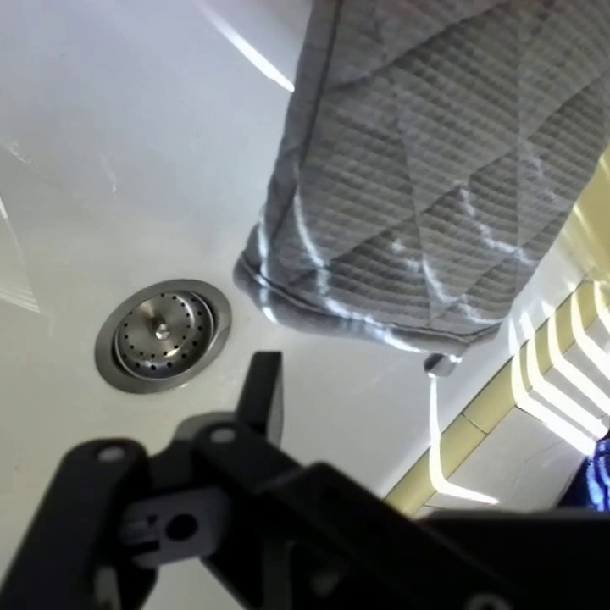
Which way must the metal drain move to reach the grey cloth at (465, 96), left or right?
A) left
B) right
B

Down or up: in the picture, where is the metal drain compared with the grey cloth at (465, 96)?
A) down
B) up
A

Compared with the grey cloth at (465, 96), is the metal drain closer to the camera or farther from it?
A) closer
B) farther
B

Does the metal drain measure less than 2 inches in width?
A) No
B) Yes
A

